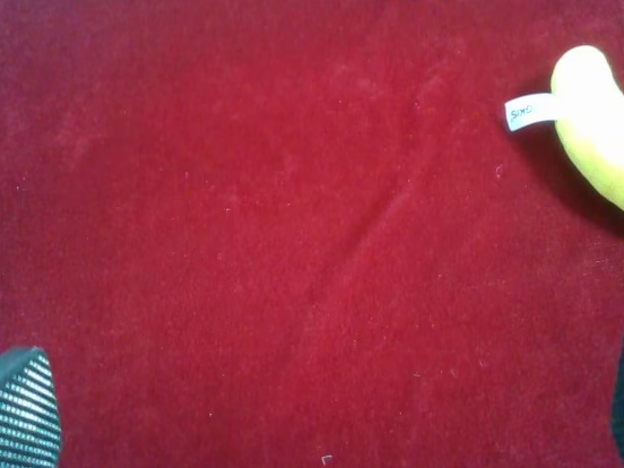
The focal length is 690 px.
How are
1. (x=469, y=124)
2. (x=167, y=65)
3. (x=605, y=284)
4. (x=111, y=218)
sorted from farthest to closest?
1. (x=167, y=65)
2. (x=469, y=124)
3. (x=111, y=218)
4. (x=605, y=284)

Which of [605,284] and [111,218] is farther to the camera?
[111,218]

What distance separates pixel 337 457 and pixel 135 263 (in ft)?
0.55

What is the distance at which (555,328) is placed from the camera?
1.291ft

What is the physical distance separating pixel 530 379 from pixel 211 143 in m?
0.26

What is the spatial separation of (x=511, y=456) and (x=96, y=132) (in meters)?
0.34

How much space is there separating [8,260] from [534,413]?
1.045 ft

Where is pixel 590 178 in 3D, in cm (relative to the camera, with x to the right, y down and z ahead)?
(17.7, -3.6, 44.0)

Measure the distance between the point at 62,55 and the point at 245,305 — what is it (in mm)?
262

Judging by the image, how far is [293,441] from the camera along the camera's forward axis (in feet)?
1.19

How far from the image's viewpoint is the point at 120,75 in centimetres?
51.3

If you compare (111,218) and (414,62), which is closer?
(111,218)

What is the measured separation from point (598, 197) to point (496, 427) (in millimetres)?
171

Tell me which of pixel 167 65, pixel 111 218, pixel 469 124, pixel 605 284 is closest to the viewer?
pixel 605 284

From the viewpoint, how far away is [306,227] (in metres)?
0.43

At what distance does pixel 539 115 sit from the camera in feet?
1.48

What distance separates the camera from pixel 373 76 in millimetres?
507

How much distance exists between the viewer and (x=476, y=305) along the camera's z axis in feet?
1.32

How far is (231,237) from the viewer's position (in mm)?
432

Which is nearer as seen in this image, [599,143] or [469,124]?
[599,143]

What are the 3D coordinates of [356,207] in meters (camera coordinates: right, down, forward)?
(0.029, -0.017, 0.442)

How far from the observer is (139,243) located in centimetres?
43.1

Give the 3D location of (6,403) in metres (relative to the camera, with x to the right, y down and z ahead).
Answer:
(-0.045, 0.025, 0.103)
